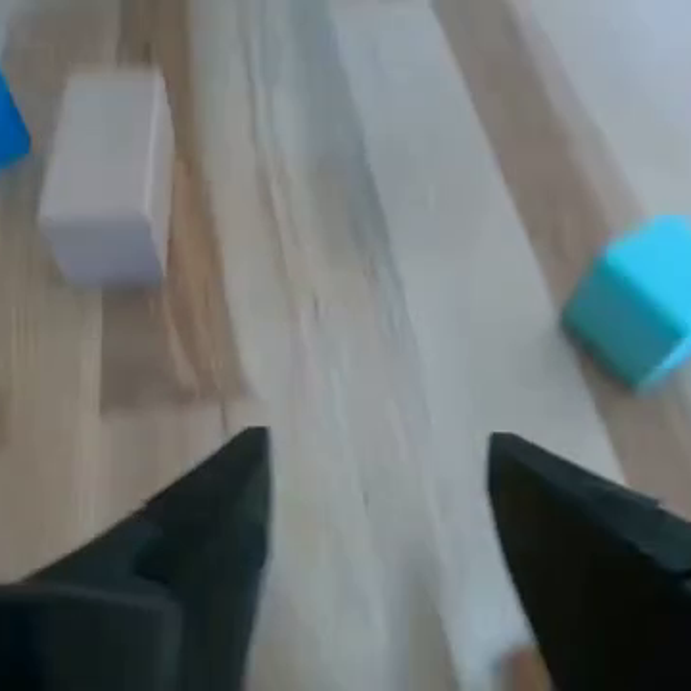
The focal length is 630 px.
Query: To set a sponge in the opposite half of the image from the tan block seen at [108, 177], should the robot put it in the right or left half?
A. left
B. right
Result: B.
Query: Which side of the tan block seen at [108, 177] would you tap to send it away from the middle of the picture, left or right?
A. left
B. right
Result: B.
Query: Hit the teal cube seen at [657, 296] sideways toward the farthest side edge of the frame. Which way is that, left or right?
A. left
B. right
Result: A.
